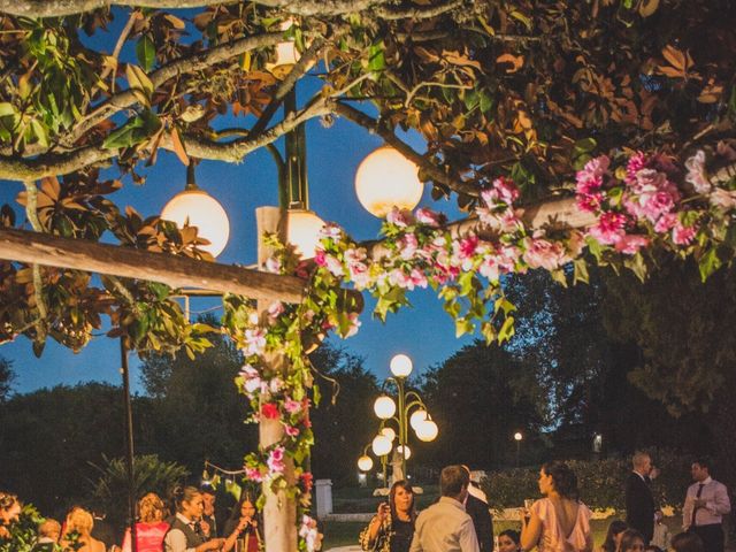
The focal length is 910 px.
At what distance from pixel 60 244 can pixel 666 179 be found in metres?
2.23

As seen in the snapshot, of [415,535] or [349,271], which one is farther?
[415,535]

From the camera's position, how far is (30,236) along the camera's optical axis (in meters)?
3.26

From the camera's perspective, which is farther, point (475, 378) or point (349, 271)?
point (475, 378)

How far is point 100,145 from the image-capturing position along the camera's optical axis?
383 centimetres

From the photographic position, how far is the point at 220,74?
4742 millimetres

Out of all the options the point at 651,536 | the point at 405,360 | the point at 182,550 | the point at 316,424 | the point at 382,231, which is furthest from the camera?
the point at 316,424

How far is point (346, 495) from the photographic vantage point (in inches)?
1556

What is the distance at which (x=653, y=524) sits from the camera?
898 centimetres

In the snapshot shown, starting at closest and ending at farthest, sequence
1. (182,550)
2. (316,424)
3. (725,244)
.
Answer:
(725,244), (182,550), (316,424)

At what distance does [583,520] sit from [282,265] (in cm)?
359

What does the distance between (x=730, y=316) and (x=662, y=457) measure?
7.28 metres

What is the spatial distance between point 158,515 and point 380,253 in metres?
4.61

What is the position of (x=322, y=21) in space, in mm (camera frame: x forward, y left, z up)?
(3949, 196, 1101)

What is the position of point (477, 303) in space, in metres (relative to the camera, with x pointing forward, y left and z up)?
(4.01, -0.48, -0.12)

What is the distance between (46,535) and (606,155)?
550 centimetres

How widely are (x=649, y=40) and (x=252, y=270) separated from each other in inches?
90.2

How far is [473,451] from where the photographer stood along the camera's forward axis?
41312mm

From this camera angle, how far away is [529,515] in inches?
269

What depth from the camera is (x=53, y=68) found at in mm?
3371

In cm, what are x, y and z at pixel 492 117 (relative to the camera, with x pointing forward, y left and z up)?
(419, -57, 73)

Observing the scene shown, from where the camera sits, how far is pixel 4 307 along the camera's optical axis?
4785mm
